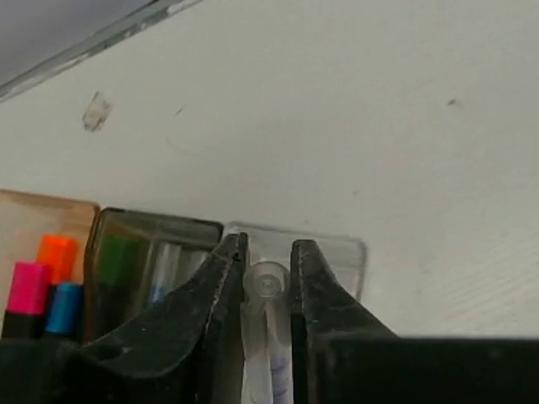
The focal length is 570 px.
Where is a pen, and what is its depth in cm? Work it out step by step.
Position in the image: (22, 322)
Endpoints: (8, 299), (44, 304)
Apparent size = √((44 - 8)² + (304 - 299)²) = 36 px
Real size ≈ 2.4 cm
Distance from the camera = focal length × real size / apparent size = 570 × 2.4 / 36 = 38.0 cm
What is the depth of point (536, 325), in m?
0.327
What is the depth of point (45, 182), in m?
0.431
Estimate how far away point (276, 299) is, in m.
0.136
